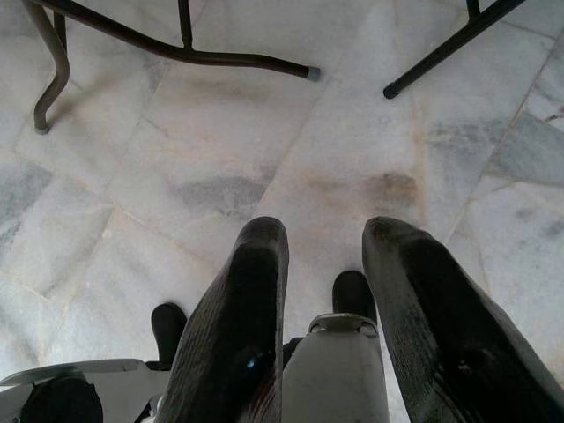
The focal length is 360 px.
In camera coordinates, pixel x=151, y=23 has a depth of 31.2 inches.
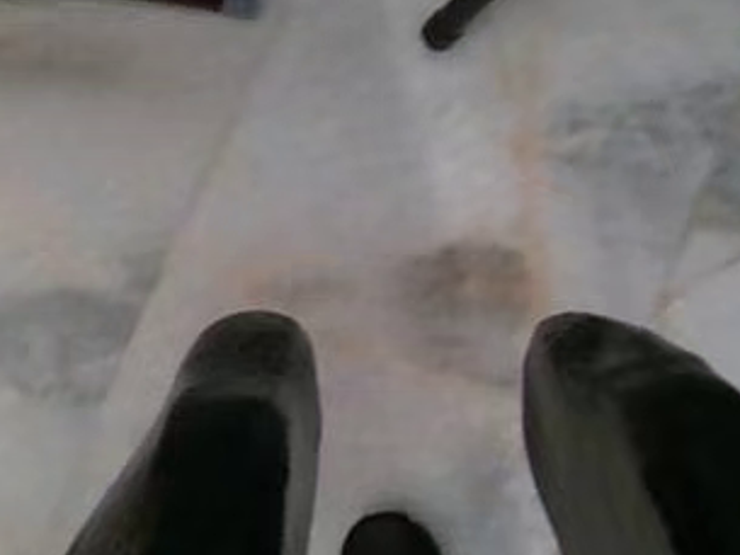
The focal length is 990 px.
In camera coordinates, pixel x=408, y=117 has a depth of 27.2 inches.
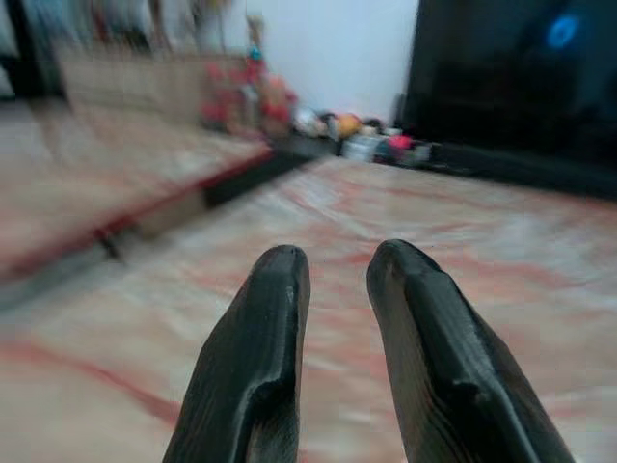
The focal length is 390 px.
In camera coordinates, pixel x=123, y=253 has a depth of 17.6 inches.
